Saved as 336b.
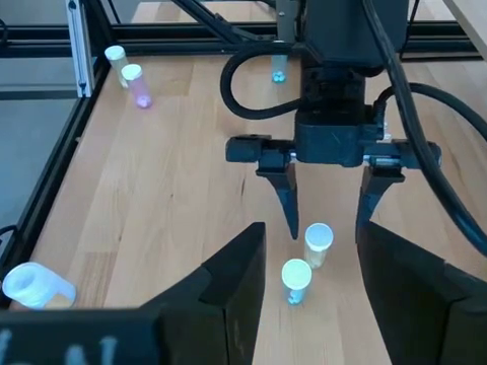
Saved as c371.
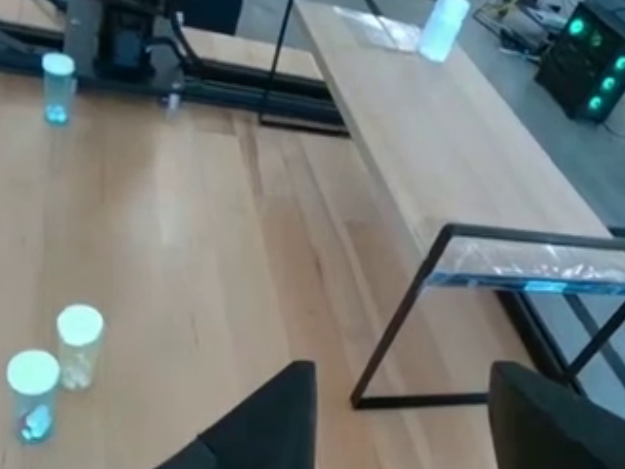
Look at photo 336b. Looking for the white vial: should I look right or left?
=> right
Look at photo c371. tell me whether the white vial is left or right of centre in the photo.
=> left
